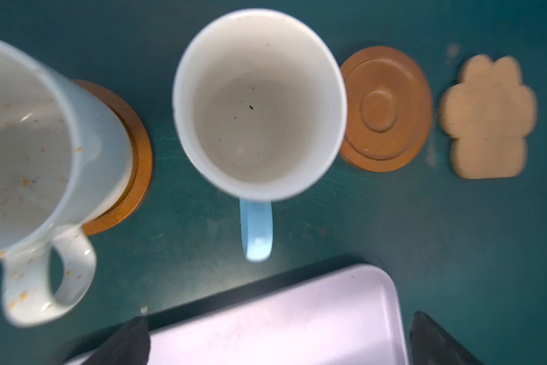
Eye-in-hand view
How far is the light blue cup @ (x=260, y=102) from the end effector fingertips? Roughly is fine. The fingertips are 7 inches from the light blue cup @ (x=260, y=102).
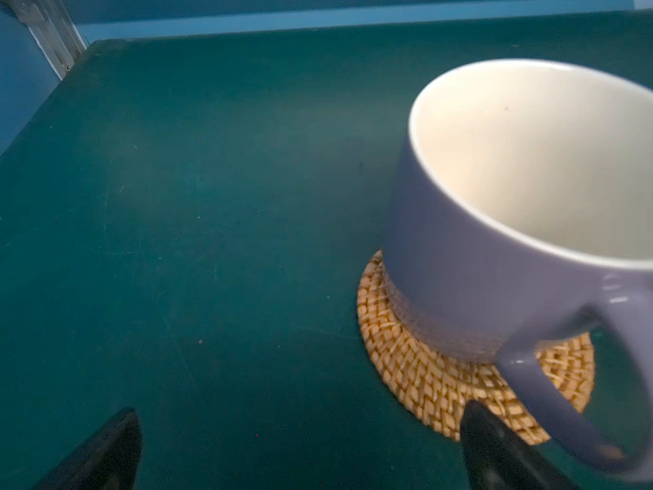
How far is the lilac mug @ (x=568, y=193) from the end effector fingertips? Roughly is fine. The fingertips are 5 inches from the lilac mug @ (x=568, y=193).
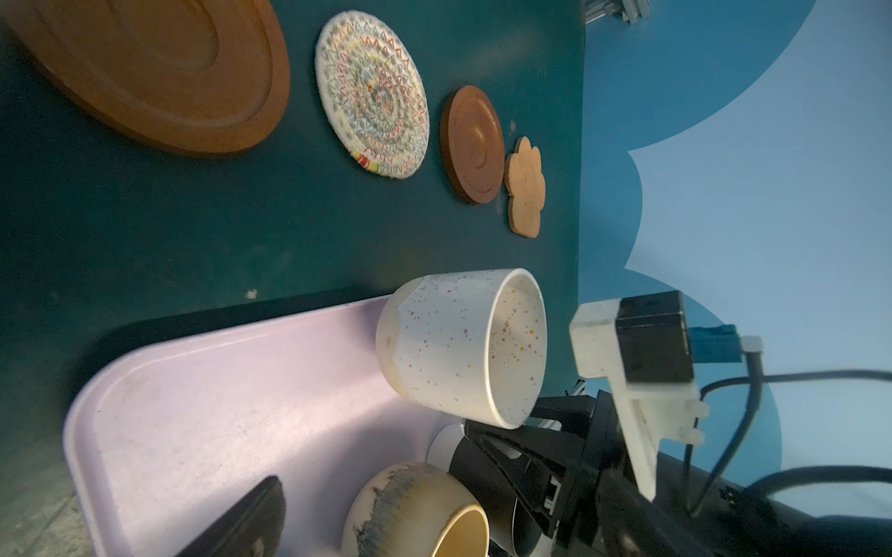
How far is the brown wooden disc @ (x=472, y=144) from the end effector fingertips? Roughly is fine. The fingertips are 12 inches from the brown wooden disc @ (x=472, y=144).
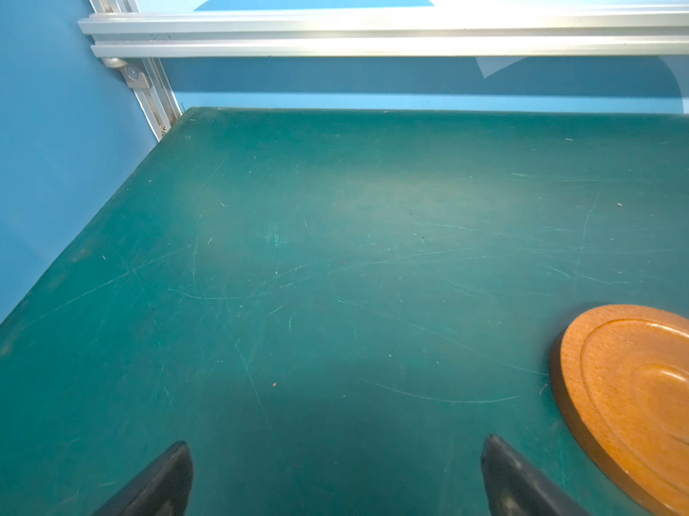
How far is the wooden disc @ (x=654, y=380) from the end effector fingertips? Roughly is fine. The fingertips are 7 inches from the wooden disc @ (x=654, y=380).
